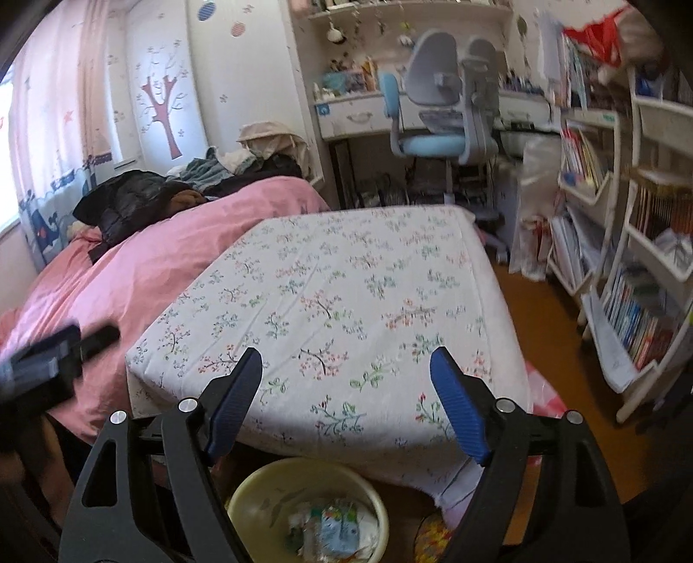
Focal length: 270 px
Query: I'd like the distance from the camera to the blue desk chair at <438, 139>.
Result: approx. 79.8 cm
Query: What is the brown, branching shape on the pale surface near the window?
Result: It's a picture of a tree.
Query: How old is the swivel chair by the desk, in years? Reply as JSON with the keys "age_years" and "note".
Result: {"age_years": null, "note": "The chair's age can't be told from the photo."}
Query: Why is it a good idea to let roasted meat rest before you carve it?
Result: Resting helps the meat hold on to its juices, so less runs out when it's cut.
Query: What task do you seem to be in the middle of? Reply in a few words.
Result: Possibly tidying a bedroom
